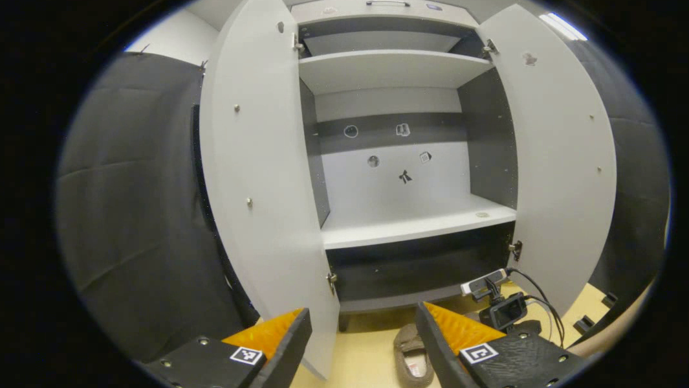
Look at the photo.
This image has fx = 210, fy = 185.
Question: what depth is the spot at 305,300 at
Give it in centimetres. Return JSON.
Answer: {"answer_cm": 24.4}

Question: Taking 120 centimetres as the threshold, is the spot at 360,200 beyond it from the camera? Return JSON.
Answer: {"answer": false}

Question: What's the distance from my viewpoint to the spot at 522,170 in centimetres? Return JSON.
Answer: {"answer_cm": 33.8}

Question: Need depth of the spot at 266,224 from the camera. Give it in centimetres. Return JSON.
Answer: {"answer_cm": 19.3}

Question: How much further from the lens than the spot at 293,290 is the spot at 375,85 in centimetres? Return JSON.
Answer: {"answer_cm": 34.8}

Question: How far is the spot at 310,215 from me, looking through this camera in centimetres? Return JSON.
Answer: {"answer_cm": 34.9}

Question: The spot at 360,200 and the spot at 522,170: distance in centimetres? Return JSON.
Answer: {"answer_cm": 47.8}

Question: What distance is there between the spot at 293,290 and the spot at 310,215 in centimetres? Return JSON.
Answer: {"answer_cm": 15.9}

